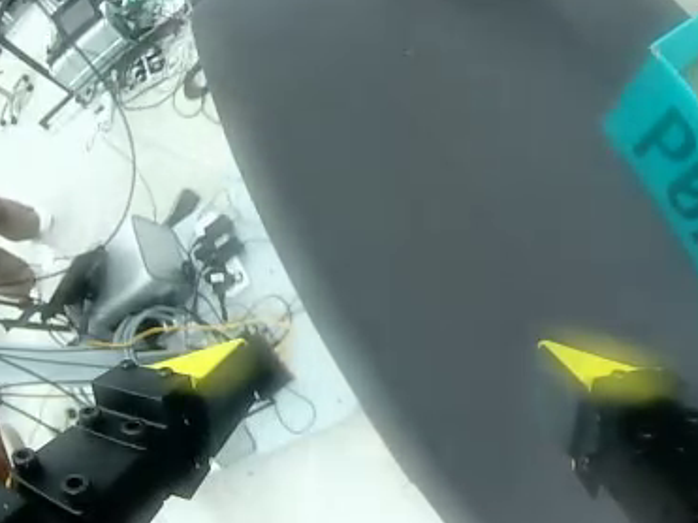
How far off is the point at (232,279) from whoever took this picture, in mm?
~1151 mm
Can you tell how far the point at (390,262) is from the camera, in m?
~0.424 m
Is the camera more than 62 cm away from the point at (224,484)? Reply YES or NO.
YES
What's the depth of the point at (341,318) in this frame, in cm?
~42.9 cm
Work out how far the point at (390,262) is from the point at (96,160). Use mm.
~1811 mm
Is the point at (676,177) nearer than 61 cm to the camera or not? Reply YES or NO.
YES
